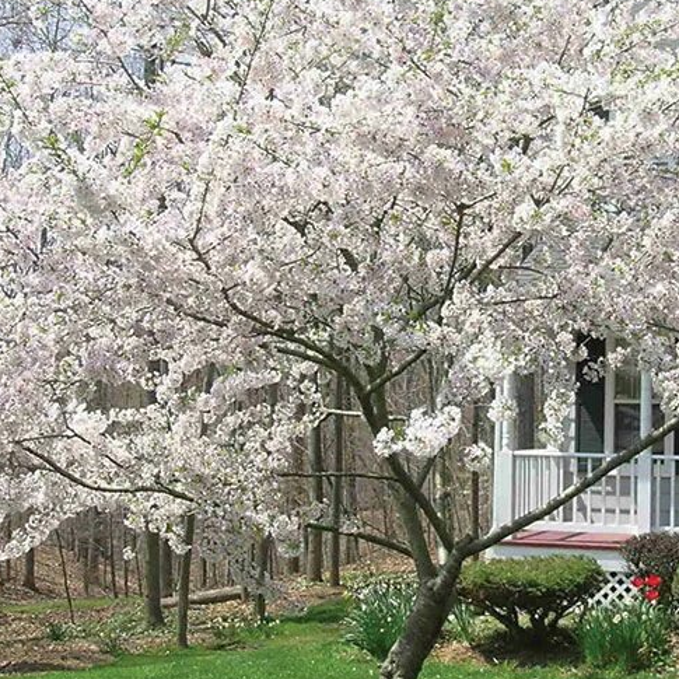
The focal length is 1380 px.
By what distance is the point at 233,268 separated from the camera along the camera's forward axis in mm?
5739

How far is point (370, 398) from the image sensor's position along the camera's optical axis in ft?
21.9

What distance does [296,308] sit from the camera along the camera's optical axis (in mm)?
6101

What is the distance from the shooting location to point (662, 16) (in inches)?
254

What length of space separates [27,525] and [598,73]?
412 centimetres

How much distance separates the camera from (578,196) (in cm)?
554

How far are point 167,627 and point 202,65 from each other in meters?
12.4

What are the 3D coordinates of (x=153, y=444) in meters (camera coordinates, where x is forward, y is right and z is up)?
(6.84, -0.91, -0.51)

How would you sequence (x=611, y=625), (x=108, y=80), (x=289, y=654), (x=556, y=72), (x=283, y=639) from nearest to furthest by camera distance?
(x=556, y=72) < (x=108, y=80) < (x=611, y=625) < (x=289, y=654) < (x=283, y=639)

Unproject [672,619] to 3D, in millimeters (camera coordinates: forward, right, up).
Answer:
(11219, 2715, -2283)

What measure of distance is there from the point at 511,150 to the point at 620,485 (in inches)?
387

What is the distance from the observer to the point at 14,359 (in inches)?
238

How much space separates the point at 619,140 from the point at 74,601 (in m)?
21.1

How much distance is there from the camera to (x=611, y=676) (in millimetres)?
10086

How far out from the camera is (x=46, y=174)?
5753 mm

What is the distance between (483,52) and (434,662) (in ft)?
20.7

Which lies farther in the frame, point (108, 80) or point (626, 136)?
point (108, 80)

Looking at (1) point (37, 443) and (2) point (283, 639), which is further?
(2) point (283, 639)

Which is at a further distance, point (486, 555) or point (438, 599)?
point (486, 555)

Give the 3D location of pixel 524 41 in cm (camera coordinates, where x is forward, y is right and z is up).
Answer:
(627, 84, 136)

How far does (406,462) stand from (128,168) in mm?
2929

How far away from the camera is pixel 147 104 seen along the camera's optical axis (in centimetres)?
622

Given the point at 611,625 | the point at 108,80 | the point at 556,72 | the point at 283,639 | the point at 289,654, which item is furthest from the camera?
the point at 283,639
